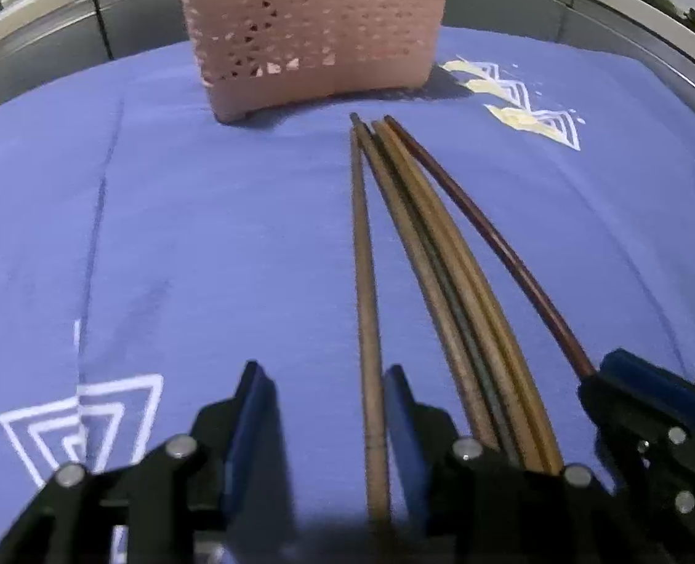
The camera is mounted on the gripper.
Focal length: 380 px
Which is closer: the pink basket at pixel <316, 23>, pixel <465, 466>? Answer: Pixel <465, 466>
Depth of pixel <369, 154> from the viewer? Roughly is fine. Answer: 185 mm
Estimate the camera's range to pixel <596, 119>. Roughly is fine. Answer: 251 mm
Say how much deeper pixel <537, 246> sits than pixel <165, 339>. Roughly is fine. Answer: 35 mm
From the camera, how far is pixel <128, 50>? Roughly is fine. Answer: 512 mm
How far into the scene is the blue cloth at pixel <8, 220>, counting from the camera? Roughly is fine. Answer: 157 mm
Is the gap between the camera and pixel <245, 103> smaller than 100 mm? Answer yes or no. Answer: No
